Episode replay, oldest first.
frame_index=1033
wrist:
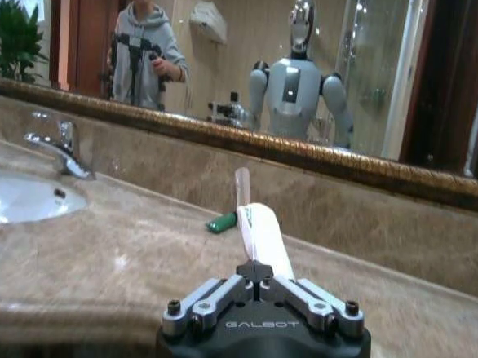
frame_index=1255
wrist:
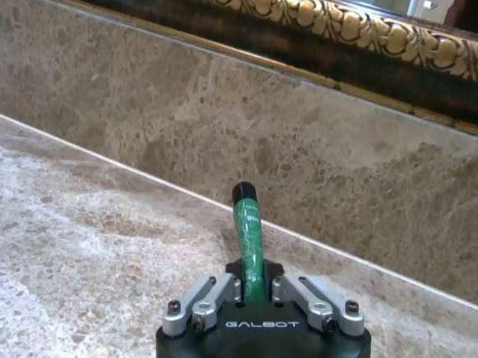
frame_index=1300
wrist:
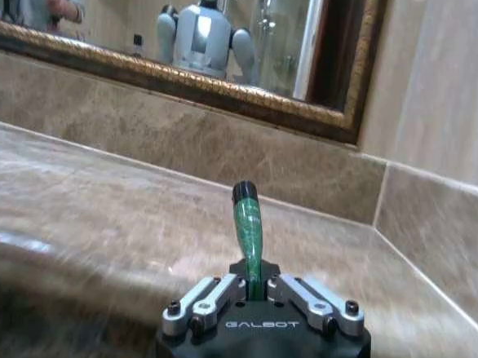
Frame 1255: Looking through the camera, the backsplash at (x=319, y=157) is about 27.2 centimeters away.
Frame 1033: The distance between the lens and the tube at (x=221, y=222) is 60.6 centimeters.
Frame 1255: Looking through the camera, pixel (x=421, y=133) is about 24.6 centimeters away.
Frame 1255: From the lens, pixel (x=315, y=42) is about 24.7 centimeters away.
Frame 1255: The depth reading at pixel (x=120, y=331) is 16.1 centimeters.
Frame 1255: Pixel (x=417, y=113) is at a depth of 24.6 centimeters.
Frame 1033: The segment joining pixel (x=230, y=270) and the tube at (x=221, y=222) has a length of 16.1 centimeters.
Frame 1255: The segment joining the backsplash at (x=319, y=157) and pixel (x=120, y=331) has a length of 21.0 centimeters.
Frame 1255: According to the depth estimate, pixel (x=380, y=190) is 26.5 centimeters from the camera.
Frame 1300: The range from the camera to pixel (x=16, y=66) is 62.8 centimeters.
